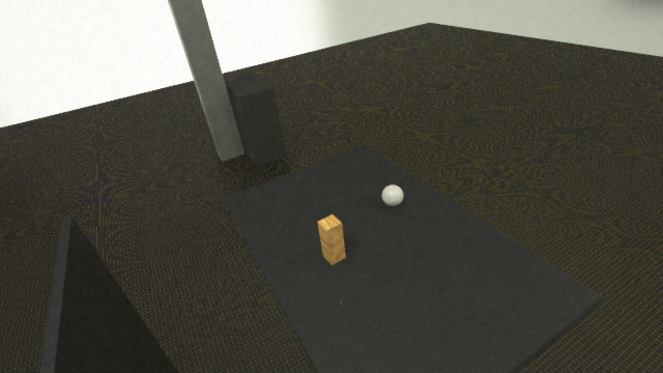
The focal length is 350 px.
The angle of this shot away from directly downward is 55°.
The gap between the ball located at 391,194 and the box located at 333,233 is 19 cm.
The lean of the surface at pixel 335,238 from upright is 0°.
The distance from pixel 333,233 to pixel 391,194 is 24 cm.
